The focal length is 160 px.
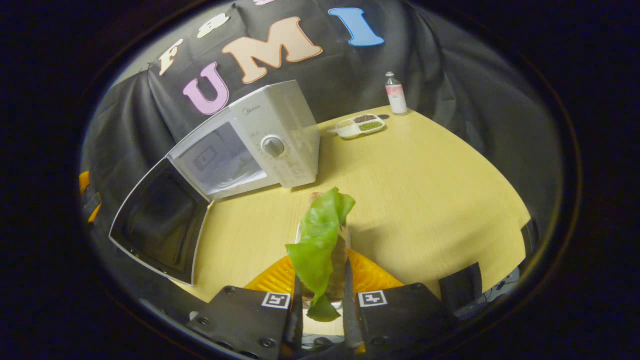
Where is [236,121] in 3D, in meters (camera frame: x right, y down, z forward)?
(-0.158, -0.132, 0.249)

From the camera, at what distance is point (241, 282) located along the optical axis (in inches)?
8.44

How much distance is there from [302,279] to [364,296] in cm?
4.2

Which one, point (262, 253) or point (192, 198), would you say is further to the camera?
point (192, 198)

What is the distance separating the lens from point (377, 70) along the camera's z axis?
0.455 metres

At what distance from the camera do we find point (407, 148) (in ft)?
1.095

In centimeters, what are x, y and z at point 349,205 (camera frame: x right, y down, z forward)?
(2.4, 2.1, 13.0)

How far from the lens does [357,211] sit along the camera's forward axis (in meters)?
0.262

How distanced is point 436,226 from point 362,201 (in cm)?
13.7

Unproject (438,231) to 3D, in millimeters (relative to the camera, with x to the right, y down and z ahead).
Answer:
(169, 78, 177)

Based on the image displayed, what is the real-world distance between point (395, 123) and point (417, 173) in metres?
0.264

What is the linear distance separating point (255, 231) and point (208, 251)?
6.72 inches

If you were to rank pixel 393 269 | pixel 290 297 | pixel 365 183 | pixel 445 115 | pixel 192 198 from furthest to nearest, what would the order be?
pixel 445 115
pixel 192 198
pixel 365 183
pixel 393 269
pixel 290 297

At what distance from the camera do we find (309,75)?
0.490 meters

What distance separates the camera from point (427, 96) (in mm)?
504

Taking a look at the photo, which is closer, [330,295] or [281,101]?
[330,295]

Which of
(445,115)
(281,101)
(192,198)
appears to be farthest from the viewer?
(445,115)

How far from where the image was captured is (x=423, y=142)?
0.329 metres

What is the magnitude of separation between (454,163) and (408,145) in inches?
5.16

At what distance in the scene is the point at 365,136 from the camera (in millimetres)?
438

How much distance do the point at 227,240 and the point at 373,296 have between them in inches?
14.15

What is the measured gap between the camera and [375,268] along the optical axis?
0.102 metres
